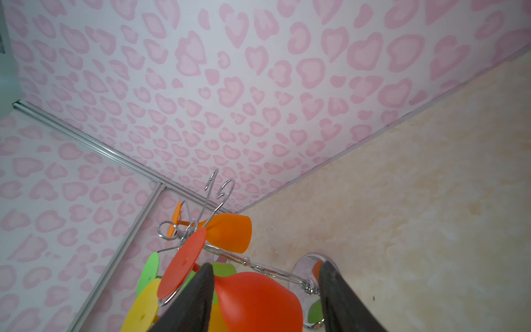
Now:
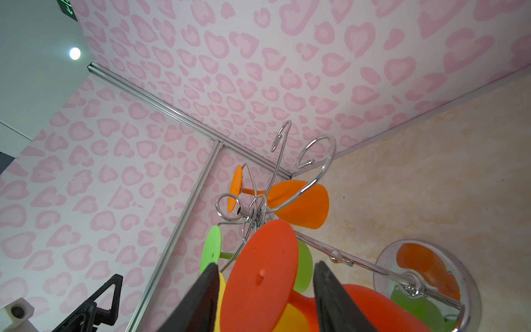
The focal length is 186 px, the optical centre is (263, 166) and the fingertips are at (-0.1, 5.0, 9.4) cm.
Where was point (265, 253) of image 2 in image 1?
[190, 247]
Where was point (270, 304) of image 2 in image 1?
[185, 271]
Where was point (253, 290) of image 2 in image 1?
[180, 266]
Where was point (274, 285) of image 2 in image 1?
[190, 262]
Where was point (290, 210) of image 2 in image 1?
[220, 236]
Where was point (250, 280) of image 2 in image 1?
[179, 264]
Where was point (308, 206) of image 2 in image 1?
[234, 232]
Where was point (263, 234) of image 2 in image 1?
[190, 239]
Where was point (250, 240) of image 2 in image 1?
[182, 246]
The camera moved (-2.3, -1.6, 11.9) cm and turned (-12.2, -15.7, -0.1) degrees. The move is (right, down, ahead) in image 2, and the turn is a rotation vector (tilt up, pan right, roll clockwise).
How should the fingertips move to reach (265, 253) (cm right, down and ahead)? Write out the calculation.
Match in image 1: (190, 247)
Lens distortion: small
Corrected for the turn = (190, 247) rotated by (12.2, 15.7, 0.1) degrees = (247, 200)
Disparity in y = 200 − 253 = -53 px
Pixels from centre = 200 − 166 = 34 px
Depth = (focal length × move down − pixels from centre × move ahead) / disparity = (186 × (-1.6) − 34 × 11.9) / (-53) = (-297.6 − 404.6) / (-53) = -702.2 / (-53) = 13.2 cm
Right of the camera ≈ 0.1 cm
Down from the camera ≈ 5.8 cm
From the fingertips = (right, down, depth) − fingertips = (0.1, 5.8, 13.2) − (-0.1, 5.0, 9.4) = (0.2, 0.8, 3.8) cm
If I closed now, would that point be between the fingertips? no
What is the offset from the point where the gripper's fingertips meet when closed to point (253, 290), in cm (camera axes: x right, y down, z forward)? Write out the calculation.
Match in image 1: (180, 266)
Lens distortion: small
Corrected for the turn = (180, 266) rotated by (12.2, 15.7, 0.1) degrees = (240, 214)
Disparity in y = 214 − 290 = -76 px
Pixels from centre = 214 − 166 = 48 px
Depth = (focal length × move down − pixels from centre × move ahead) / disparity = (186 × (-1.6) − 48 × 11.9) / (-76) = (-297.6 − 571.2) / (-76) = -868.8 / (-76) = 11.4 cm
Right of the camera ≈ -0.7 cm
Down from the camera ≈ 7.1 cm
From the fingertips = (right, down, depth) − fingertips = (-0.7, 7.1, 11.4) − (-0.1, 5.0, 9.4) = (-0.6, 2.1, 2.0) cm
If I closed now, would that point be between the fingertips? no
